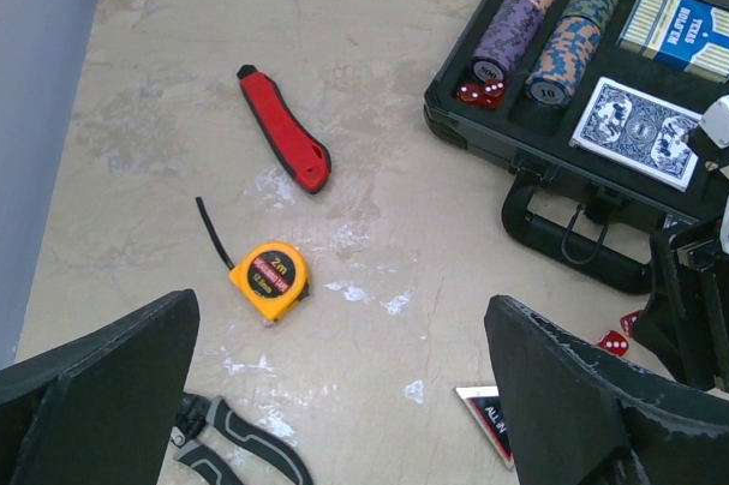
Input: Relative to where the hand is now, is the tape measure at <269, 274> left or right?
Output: left
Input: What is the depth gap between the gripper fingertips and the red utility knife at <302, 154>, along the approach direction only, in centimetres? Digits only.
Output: 26.7
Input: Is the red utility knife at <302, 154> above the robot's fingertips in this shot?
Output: yes
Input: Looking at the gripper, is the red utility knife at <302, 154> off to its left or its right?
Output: left
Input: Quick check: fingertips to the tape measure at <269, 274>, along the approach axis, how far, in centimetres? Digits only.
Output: 16.8
